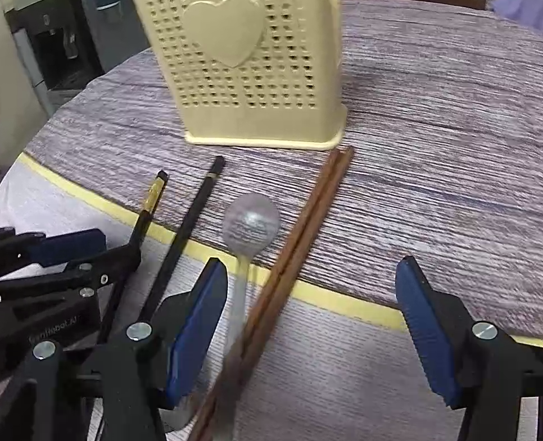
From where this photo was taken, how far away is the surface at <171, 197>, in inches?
9.6 in.
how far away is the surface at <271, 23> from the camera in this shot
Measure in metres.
0.180 m.
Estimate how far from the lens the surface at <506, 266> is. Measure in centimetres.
15.7 cm.
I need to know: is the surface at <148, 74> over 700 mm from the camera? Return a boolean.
False
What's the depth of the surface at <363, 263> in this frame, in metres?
0.181 m.
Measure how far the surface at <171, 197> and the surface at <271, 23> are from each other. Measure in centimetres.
13.7 cm.
